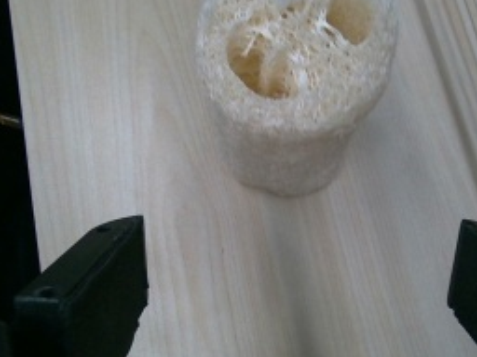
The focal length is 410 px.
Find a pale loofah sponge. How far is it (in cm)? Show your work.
Pixel: (295, 43)
Edge pixels: (209, 90), (382, 90)
Size in the image = 382 - 209 = 173 px
Actual size: about 5.2 cm
Distance = focal length * actual size / size in the image = 410 * 5.2 / 173 = 12.3 cm
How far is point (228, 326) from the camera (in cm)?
18.1
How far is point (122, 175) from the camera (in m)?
0.197
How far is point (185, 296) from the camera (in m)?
0.184
